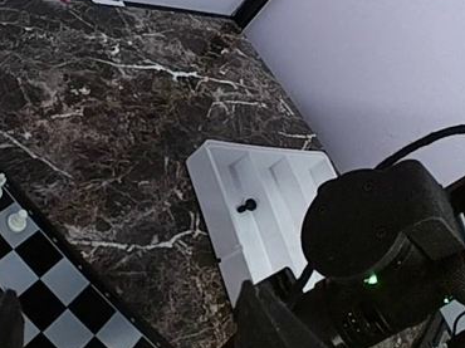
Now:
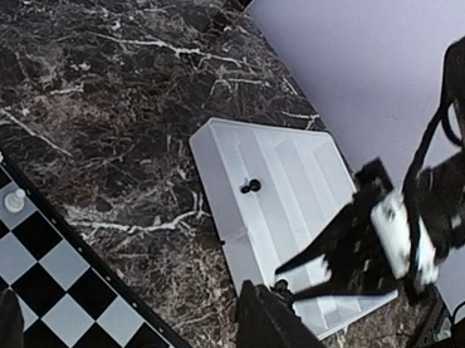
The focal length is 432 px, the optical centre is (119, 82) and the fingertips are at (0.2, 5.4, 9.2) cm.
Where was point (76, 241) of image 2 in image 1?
[76, 259]
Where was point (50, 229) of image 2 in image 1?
[52, 247]
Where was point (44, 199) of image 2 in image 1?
[46, 219]
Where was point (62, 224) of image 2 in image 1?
[63, 242]
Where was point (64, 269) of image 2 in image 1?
[65, 285]
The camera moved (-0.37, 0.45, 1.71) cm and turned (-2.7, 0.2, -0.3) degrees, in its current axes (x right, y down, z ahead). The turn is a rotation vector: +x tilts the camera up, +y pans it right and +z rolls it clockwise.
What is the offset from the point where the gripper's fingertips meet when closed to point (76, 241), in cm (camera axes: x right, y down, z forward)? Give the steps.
In image 1: (76, 259)
Lens distortion: too large to triangulate
Depth ≈ 33.5 cm
Right of the camera ≈ -3.6 cm
Down from the camera ≈ 13.0 cm
From the fingertips = (right, down, depth) − fingertips = (-3.6, 13.0, 33.5) − (0.2, 5.4, 9.2) = (-3.8, 7.6, 24.3) cm
Between the fingers? no
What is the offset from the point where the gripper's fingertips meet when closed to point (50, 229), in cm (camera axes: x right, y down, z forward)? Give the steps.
In image 1: (52, 247)
Lens distortion: too large to triangulate
Depth ≈ 33.1 cm
Right of the camera ≈ -5.6 cm
Down from the camera ≈ 11.8 cm
From the fingertips = (right, down, depth) − fingertips = (-5.6, 11.8, 33.1) − (0.2, 5.4, 9.2) = (-5.8, 6.4, 23.9) cm
Between the fingers? no
